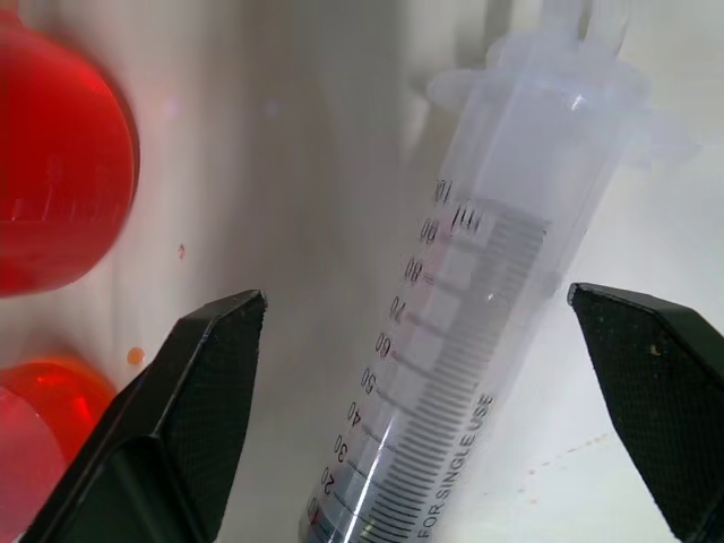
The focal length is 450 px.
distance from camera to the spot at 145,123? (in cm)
About 14.7 centimetres

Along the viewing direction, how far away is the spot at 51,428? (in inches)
About 5.5 inches

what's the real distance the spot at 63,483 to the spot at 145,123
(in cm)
About 12.4 centimetres

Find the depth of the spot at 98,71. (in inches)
About 5.9 inches

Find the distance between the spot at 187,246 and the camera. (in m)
About 0.148 metres

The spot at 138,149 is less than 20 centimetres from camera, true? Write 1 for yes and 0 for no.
1

